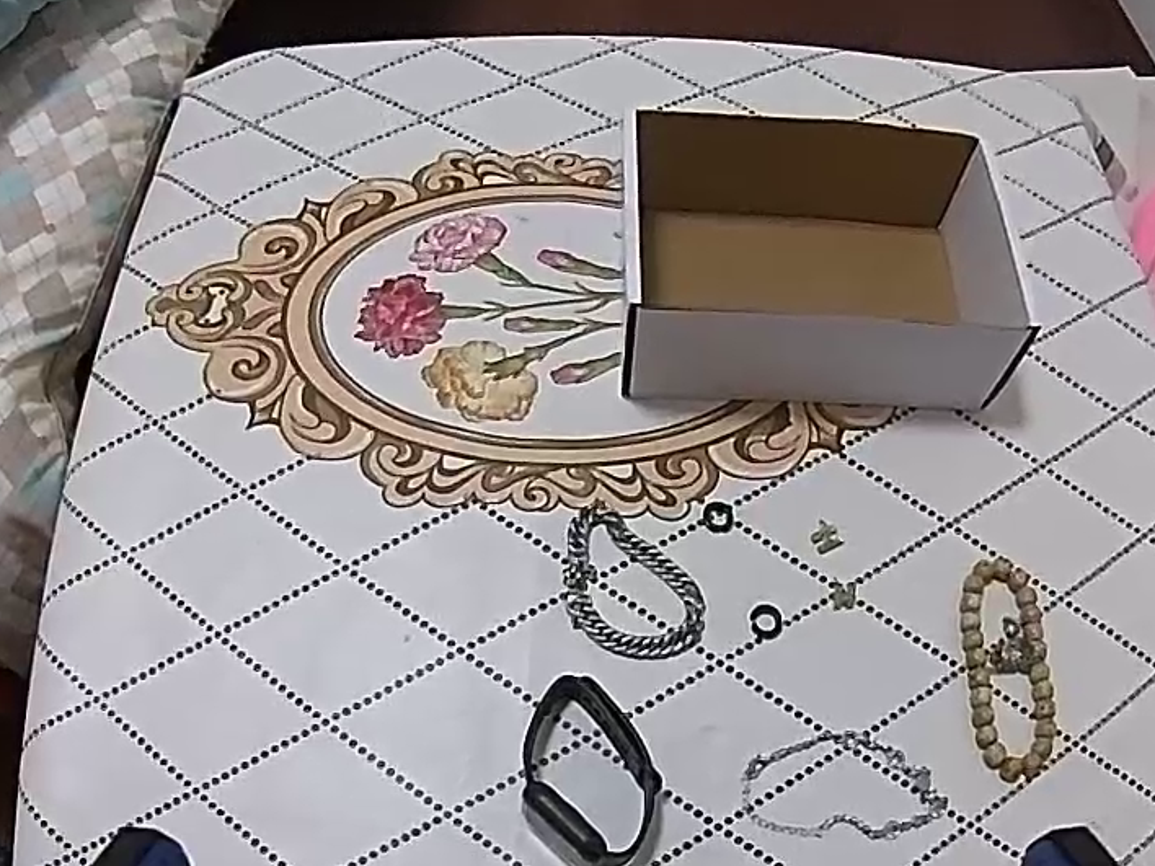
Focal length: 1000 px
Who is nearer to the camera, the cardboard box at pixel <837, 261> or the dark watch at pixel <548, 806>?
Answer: dark watch
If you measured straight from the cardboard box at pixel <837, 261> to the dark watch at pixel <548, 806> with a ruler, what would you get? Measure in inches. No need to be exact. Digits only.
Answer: 12
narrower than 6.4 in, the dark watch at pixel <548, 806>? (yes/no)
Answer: yes
